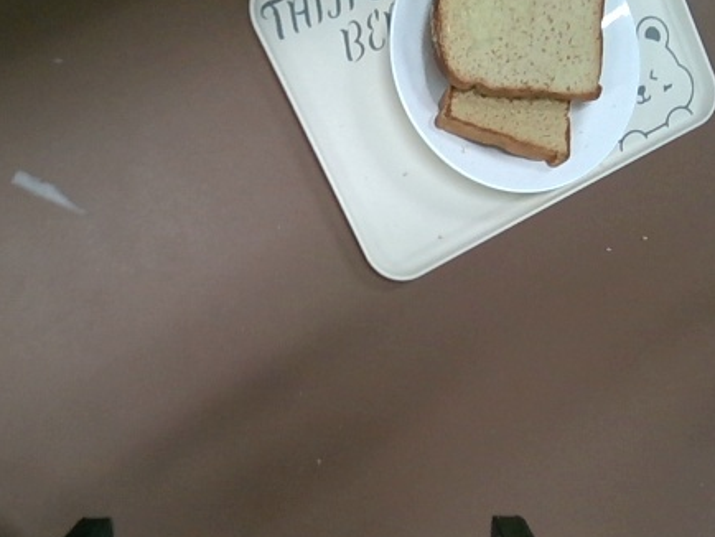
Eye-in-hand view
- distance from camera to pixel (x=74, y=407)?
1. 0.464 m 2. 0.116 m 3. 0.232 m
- 1
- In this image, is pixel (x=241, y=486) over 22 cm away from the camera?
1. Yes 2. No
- 1
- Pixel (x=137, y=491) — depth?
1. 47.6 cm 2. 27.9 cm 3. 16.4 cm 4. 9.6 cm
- 1
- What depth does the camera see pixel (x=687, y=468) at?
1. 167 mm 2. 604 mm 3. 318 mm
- 2
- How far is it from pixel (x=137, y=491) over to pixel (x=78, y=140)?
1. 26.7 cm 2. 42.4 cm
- 1
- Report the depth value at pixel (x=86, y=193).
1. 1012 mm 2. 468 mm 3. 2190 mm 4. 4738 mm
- 2
